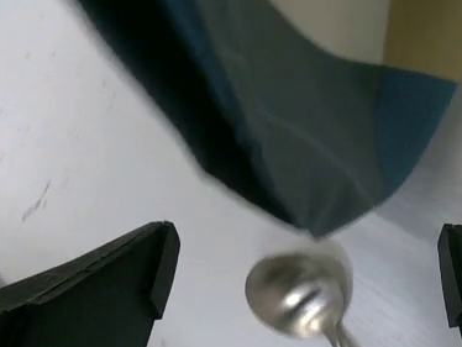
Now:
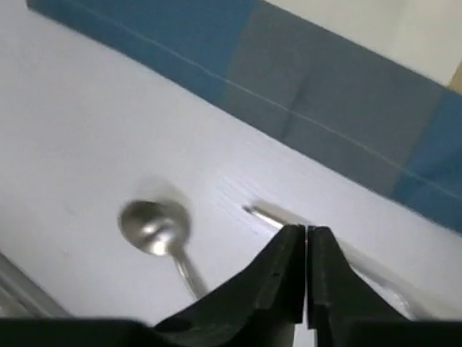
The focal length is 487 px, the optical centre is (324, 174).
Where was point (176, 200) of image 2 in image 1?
[320, 250]
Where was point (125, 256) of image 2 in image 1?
[253, 343]
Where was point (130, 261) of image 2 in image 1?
out of view
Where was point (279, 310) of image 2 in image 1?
on the gripper
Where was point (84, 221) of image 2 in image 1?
[191, 299]
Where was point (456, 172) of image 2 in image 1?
out of view
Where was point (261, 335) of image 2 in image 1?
on the gripper
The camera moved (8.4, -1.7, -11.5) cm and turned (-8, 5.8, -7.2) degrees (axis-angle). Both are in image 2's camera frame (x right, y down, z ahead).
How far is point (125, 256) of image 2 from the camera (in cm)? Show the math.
In image 1: (253, 343)
Lens distortion: small
With the camera's turn undone = (253, 343) rotated by (8, -5.8, 7.2) degrees = (189, 260)
Disparity in x = 189 - 125 = 64 px
Pixels from centre = 189 - 324 = -135 px
Depth = (focal length × move right - pixels from centre × move ahead) / disparity = (487 × 8.4 - (-135) × (-11.5)) / 64 = (4090.8 - 1552.5) / 64 = 2538.3 / 64 = 39.7 cm
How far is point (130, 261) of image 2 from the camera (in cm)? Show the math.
In image 1: out of view, so can't triangulate
Depth by eye ≈ 39.0 cm
